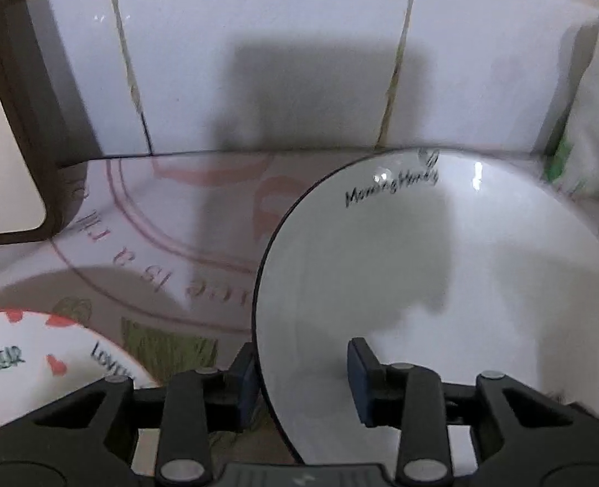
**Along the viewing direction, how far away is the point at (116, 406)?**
7.8 cm

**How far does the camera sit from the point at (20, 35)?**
17.1 cm

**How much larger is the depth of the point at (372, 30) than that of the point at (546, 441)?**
14.5 cm

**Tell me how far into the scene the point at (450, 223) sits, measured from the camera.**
21.9 cm

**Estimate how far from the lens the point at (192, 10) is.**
18.6 cm

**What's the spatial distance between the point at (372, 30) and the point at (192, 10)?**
9.7 cm

